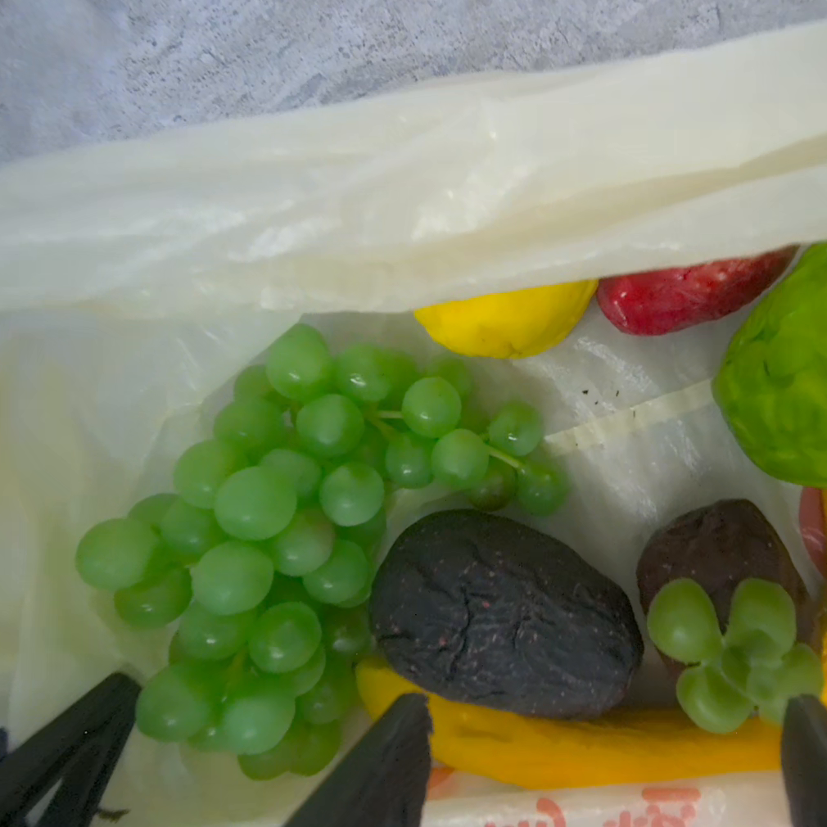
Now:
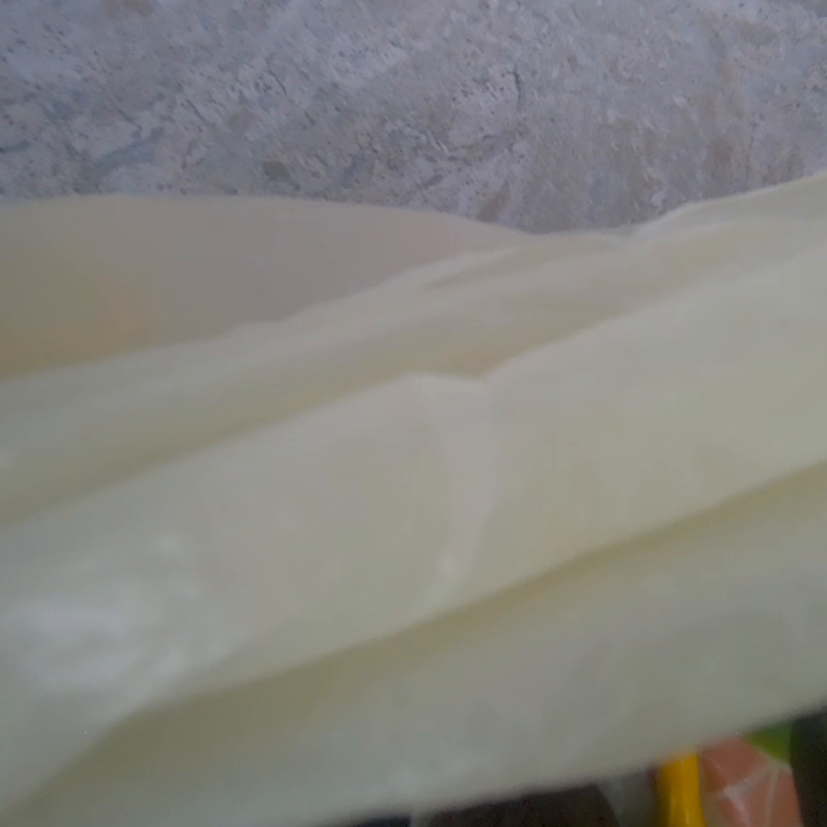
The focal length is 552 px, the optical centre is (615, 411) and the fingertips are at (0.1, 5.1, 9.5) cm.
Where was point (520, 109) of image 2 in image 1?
[720, 32]
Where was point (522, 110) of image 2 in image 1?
[722, 33]
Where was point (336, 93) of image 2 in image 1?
[598, 38]
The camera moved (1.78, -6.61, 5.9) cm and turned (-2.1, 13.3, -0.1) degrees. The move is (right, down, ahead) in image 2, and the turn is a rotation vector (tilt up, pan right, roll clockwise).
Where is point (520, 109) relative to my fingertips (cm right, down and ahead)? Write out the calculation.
In image 1: (720, 32)
Lens distortion: small, but non-square pixels can throw off triangulation
Depth ≈ 15.1 cm
Right of the camera ≈ -2.6 cm
Down from the camera ≈ -7.7 cm
Offset = (right, down, depth) − fingertips = (-2.6, -7.7, 15.1) − (0.1, 5.1, 9.5) = (-2.7, -12.8, 5.6) cm
Between the fingers? no
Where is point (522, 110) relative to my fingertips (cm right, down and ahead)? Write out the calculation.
In image 1: (722, 33)
Lens distortion: small, but non-square pixels can throw off triangulation
Depth ≈ 15.1 cm
Right of the camera ≈ -2.5 cm
Down from the camera ≈ -7.7 cm
Offset = (right, down, depth) − fingertips = (-2.5, -7.7, 15.1) − (0.1, 5.1, 9.5) = (-2.6, -12.8, 5.6) cm
Between the fingers? no
